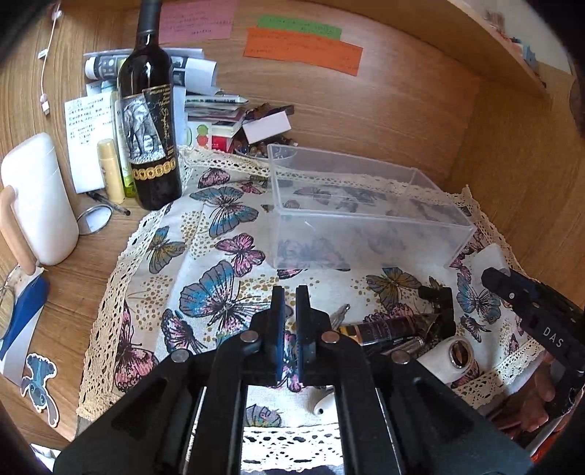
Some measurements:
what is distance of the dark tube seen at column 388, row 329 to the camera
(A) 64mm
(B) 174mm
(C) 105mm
B
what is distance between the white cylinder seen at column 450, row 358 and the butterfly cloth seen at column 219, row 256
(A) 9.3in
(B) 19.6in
A
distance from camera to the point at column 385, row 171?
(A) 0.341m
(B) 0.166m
A
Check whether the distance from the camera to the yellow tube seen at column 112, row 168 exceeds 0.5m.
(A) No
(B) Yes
A
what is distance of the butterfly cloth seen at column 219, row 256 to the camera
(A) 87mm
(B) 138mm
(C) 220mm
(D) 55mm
C
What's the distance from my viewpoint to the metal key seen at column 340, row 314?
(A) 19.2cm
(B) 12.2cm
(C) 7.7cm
A
